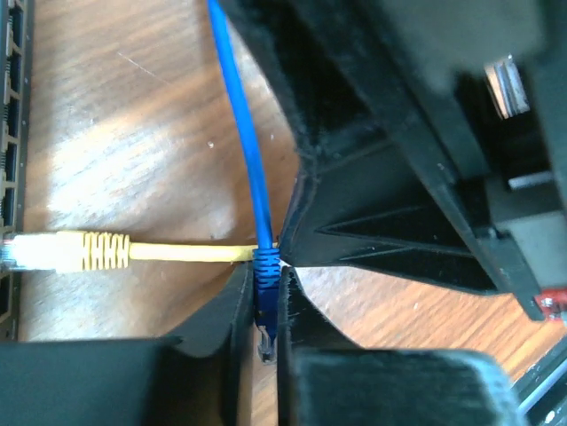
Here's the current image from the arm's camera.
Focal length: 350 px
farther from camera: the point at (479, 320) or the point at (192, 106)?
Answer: The point at (479, 320).
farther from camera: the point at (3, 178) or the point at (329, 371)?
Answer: The point at (3, 178).
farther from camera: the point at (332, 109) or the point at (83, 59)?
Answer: The point at (83, 59).
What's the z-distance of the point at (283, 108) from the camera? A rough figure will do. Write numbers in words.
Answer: Two inches.
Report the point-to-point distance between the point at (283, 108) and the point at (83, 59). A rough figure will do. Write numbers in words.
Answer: Four inches.
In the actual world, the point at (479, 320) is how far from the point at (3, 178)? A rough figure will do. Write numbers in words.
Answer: Nine inches.
